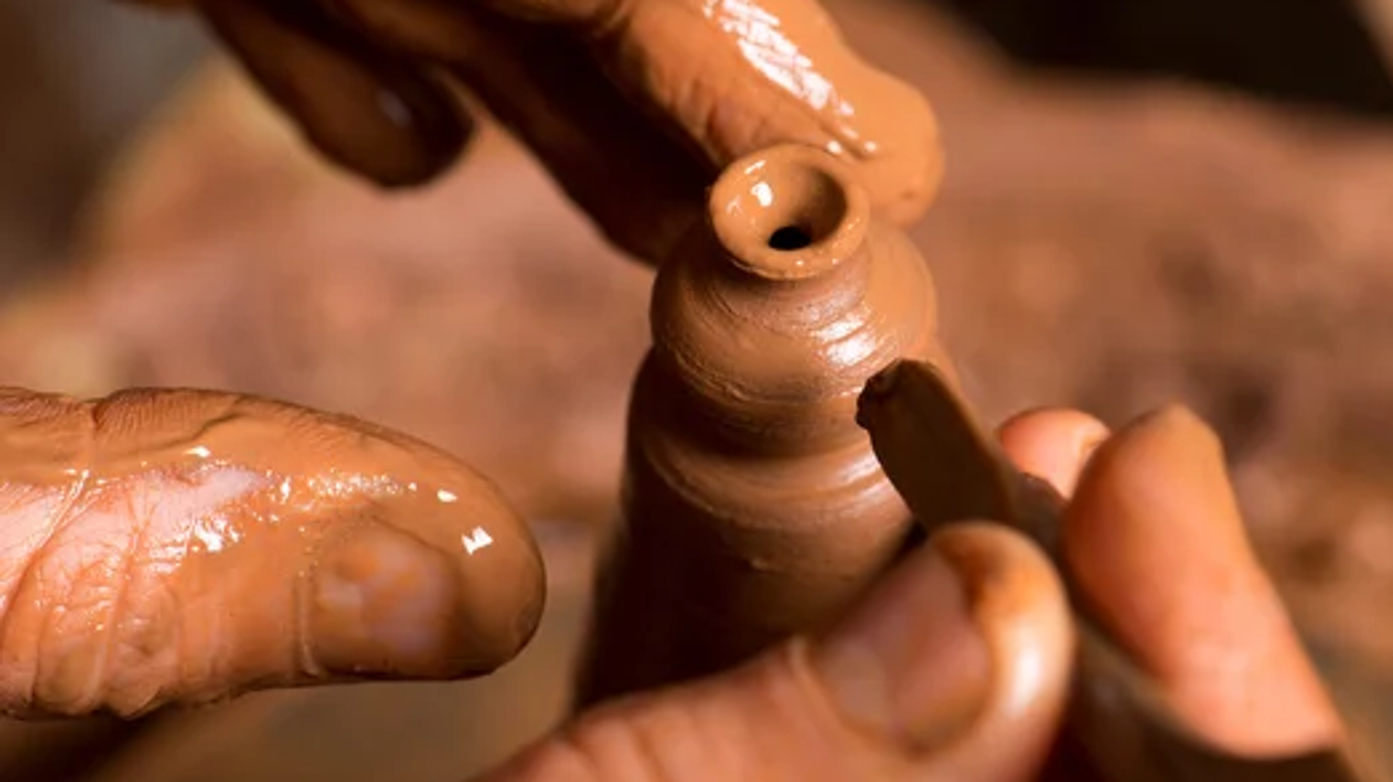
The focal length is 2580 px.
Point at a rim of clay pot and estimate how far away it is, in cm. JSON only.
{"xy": [788, 212], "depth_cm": 20.7}
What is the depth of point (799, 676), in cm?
18.1
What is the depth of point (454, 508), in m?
0.213
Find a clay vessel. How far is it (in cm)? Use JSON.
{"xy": [759, 425], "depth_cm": 21.1}
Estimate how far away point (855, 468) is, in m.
0.215
